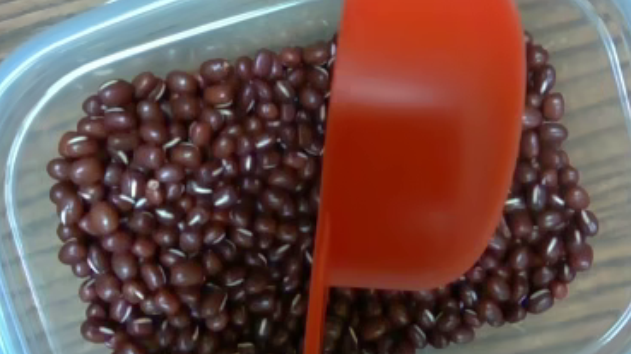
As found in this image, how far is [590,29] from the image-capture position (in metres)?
0.191

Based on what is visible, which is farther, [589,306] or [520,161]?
[589,306]

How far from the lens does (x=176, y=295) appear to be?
14.3 cm

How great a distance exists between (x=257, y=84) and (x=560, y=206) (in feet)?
0.292

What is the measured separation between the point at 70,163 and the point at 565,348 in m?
0.175

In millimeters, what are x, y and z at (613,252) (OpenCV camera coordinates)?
(107, 27, 196)

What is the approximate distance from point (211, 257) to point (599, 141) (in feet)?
0.460

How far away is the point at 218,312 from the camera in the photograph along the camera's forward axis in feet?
0.471

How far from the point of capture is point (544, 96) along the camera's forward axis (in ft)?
0.497

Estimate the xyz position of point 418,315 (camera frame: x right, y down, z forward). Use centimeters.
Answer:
(2.8, 3.8, 15.3)

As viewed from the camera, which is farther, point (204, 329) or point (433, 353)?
point (433, 353)

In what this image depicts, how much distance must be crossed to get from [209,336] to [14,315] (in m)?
0.048

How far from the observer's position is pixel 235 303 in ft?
0.484

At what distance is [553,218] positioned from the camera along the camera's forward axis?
0.493 ft

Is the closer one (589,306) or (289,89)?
(289,89)

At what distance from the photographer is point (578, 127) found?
0.193 m

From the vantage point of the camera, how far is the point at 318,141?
150mm

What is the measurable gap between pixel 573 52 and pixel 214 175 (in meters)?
0.132

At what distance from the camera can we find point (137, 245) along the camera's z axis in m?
0.141

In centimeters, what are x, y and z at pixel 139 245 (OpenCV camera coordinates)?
(-4.5, 1.7, 14.1)
